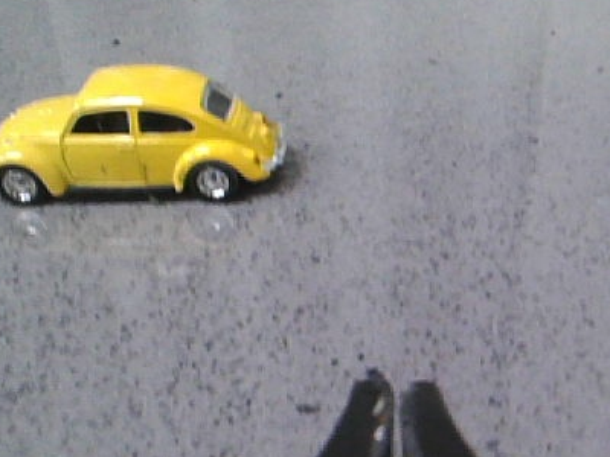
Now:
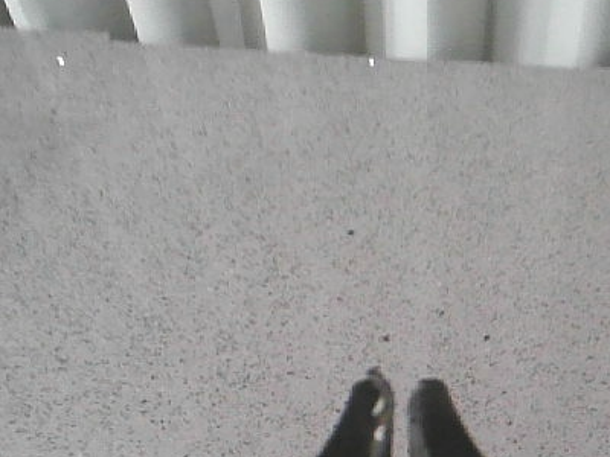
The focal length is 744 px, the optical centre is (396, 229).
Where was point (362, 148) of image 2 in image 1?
[140, 1]
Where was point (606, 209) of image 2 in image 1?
[414, 23]
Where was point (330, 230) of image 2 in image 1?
[91, 45]
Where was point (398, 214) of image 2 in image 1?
[178, 33]
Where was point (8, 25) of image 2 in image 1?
out of view
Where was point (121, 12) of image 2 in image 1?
out of view
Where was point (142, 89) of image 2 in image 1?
out of view
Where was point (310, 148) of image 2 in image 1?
[77, 2]
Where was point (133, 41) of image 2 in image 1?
out of view
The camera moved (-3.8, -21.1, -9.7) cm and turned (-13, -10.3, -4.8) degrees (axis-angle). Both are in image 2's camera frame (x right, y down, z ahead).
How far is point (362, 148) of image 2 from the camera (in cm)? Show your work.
In image 1: (140, 1)
Lens distortion: small
With the camera's turn undone = (140, 1) rotated by (13, 10.3, 4.8) degrees = (292, -203)
Parallax in y = -203 - 148 = -351 px
Pixels from centre = -203 - 229 = -432 px
Depth = (focal length · move down - pixels from centre · move ahead) / parallax = (744 · (-21.1) - (-432) · (-9.7)) / (-351) = (-15698.4 - 4190.4) / (-351) = -19888.8 / (-351) = 56.7 cm
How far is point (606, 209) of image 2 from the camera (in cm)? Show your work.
In image 1: (414, 23)
Lens distortion: small
With the camera's turn undone = (414, 23) rotated by (13, 10.3, 4.8) degrees = (586, -174)
Parallax in y = -174 - 209 = -383 px
Pixels from centre = -174 - 229 = -403 px
Depth = (focal length · move down - pixels from centre · move ahead) / parallax = (744 · (-21.1) - (-403) · (-9.7)) / (-383) = (-15698.4 - 3909.1) / (-383) = -19607.5 / (-383) = 51.2 cm
